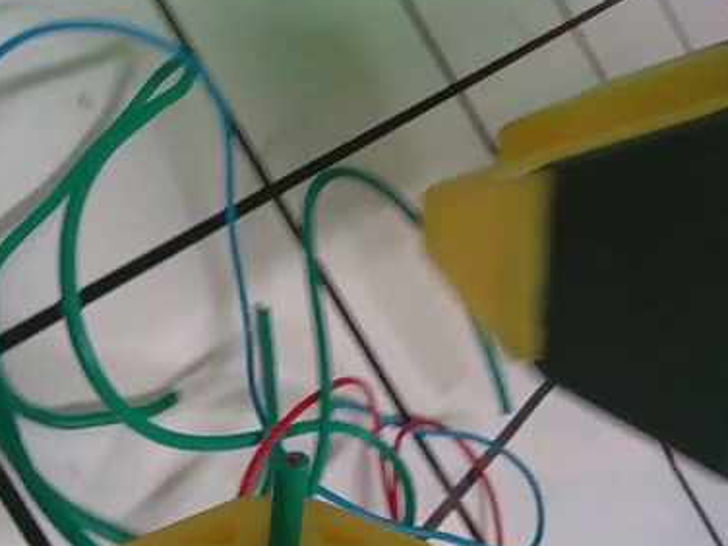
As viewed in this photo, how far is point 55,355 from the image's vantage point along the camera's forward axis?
0.16m

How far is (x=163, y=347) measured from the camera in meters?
0.17

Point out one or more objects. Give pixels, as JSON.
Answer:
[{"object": "green cable", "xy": [285, 510]}]

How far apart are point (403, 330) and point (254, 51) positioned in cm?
9.2

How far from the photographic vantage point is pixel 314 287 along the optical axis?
20.8cm

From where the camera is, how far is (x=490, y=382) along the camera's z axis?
0.802ft

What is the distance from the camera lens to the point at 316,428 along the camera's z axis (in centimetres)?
19.3

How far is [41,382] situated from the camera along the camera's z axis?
0.15 metres

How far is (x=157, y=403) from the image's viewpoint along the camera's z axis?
169mm

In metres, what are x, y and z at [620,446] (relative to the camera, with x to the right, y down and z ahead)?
(0.088, 0.060, 0.279)

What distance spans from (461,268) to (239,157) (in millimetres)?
83

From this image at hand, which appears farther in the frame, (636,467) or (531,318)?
(636,467)

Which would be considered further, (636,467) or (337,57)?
(636,467)

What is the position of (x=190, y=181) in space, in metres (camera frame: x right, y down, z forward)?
(-0.044, -0.024, 0.192)

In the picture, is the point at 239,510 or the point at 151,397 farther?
the point at 151,397

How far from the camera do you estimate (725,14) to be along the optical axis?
1.537 ft

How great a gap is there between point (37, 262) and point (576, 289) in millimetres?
110

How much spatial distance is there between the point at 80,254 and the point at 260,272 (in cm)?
4.9
